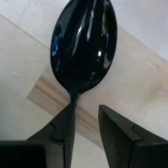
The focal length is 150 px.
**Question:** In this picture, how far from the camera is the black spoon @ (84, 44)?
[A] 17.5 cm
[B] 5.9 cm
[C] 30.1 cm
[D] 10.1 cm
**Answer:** D

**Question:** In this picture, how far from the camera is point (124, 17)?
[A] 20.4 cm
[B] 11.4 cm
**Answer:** B

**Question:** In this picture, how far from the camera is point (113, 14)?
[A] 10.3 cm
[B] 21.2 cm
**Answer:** A

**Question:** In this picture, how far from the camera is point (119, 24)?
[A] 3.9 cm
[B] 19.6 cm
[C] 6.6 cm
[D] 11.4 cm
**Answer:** D

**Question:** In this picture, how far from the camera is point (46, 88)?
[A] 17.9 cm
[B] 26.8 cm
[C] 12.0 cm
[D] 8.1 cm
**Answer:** C

